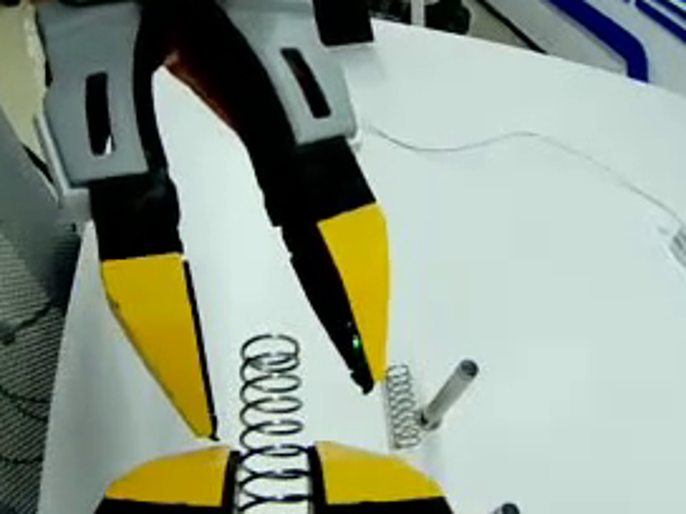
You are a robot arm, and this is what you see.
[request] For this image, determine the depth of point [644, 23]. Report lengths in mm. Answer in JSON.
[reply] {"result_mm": 2383}
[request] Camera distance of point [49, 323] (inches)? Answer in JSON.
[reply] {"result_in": 13.2}
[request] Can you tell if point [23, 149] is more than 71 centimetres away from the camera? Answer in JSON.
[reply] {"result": false}
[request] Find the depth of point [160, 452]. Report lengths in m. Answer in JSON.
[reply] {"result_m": 0.254}
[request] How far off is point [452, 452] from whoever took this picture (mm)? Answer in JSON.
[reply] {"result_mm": 300}
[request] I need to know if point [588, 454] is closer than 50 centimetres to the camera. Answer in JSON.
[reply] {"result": true}
